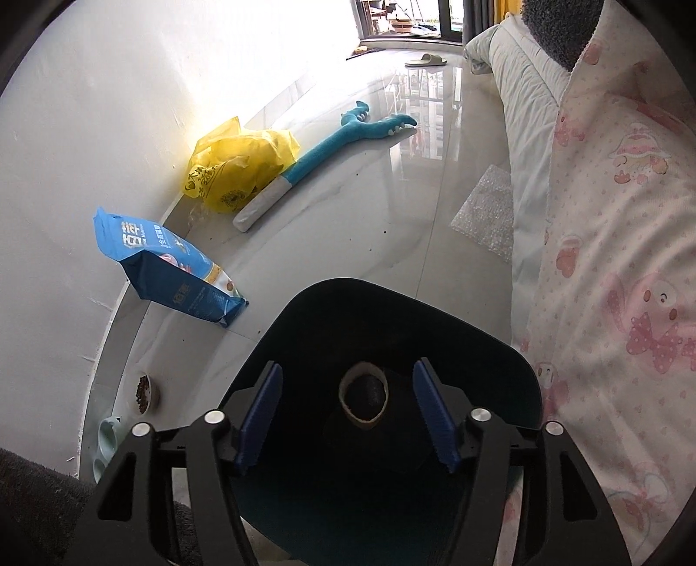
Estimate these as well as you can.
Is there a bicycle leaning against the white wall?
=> No, there isn't.
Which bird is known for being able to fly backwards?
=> The hummingbird can fly backwards.
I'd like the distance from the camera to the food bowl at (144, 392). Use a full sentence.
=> The distance between the lens and the food bowl at (144, 392) is 51.3 centimeters.
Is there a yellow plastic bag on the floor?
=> Yes, there is.
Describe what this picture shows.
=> A gripper is held over a dark bin with a ring-shaped object inside, in a room with a shiny tiled floor, bags along the wall and a bed with pink-patterned bedding.
